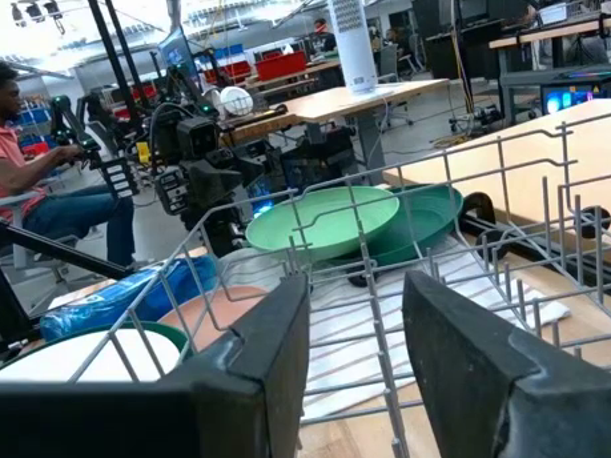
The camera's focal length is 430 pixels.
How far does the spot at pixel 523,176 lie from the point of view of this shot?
~82.8 centimetres.
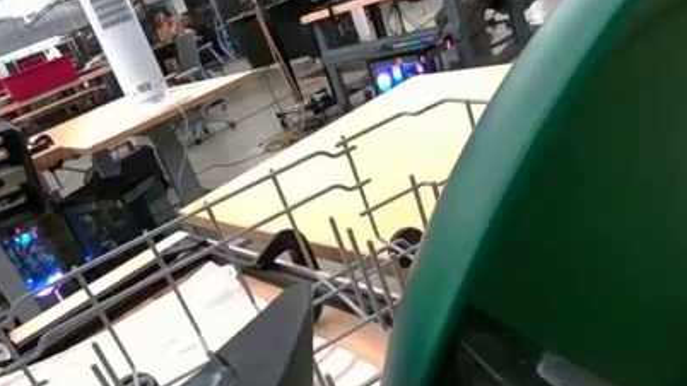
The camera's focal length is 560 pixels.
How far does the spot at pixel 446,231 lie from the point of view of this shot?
~8.4 centimetres.
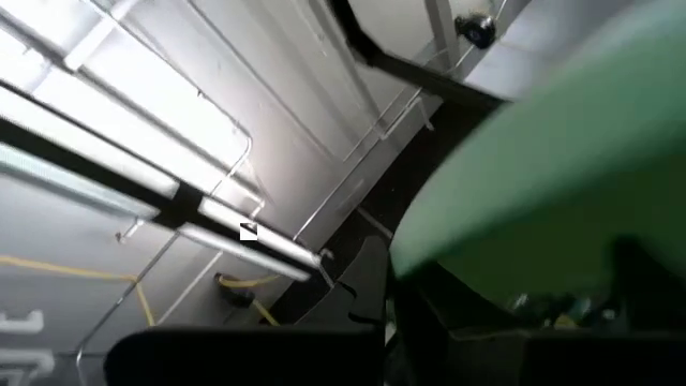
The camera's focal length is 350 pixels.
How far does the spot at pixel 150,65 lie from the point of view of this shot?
~160.3 centimetres.
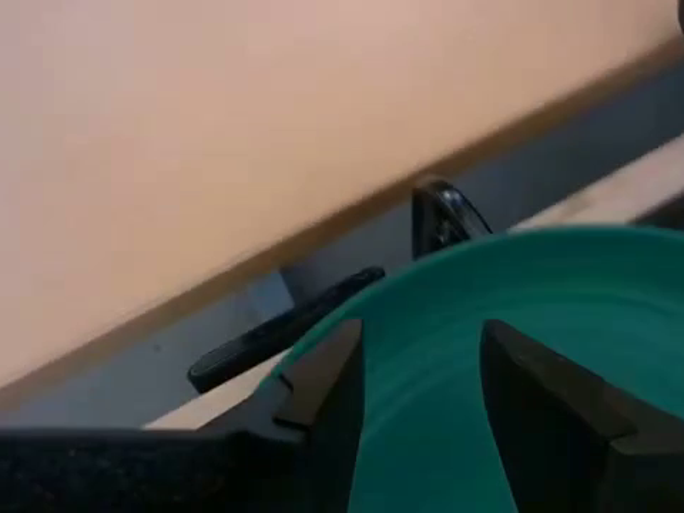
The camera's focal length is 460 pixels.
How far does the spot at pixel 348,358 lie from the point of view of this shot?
~8.3 centimetres.
